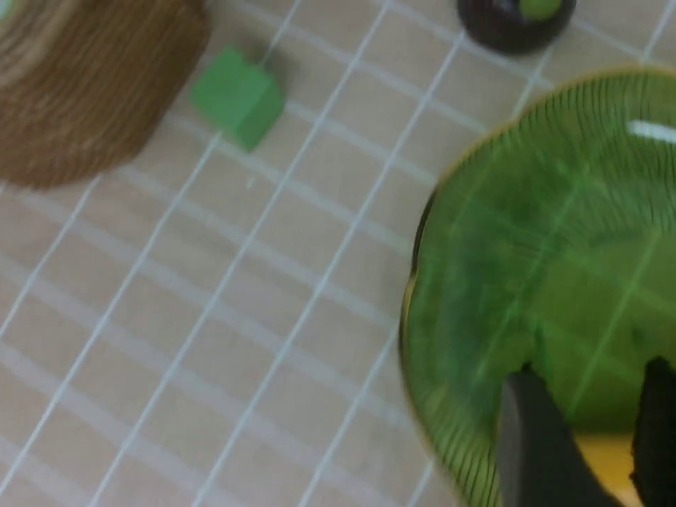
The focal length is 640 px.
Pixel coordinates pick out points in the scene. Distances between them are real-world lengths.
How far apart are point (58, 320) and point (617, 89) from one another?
1.060ft

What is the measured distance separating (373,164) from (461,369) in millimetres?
123

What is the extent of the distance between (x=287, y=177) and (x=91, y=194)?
116mm

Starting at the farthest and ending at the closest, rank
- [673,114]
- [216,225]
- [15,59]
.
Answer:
1. [216,225]
2. [673,114]
3. [15,59]

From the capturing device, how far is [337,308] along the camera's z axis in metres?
0.347

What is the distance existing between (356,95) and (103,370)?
21.1 cm

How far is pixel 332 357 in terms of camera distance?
0.341 m

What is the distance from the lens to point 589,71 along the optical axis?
361mm

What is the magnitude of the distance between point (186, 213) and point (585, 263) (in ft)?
0.729

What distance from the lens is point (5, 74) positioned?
26.4cm

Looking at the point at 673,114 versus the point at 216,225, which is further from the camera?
the point at 216,225

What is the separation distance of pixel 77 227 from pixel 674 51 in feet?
1.156

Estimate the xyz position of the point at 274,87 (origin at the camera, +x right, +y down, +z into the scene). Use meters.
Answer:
(-0.035, -0.091, 0.353)

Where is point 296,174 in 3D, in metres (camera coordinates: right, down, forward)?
(-0.024, -0.045, 0.366)

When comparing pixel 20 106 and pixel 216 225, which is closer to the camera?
pixel 20 106

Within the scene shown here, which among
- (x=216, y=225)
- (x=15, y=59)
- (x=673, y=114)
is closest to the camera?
(x=15, y=59)

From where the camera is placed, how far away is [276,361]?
0.344 meters

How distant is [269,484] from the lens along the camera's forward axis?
331 millimetres

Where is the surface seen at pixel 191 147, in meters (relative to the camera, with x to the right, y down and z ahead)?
(-0.086, -0.062, 0.377)

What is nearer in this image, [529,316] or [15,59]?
[15,59]

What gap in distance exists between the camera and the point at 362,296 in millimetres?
347

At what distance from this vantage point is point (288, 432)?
335 mm

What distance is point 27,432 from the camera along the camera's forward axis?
350 millimetres
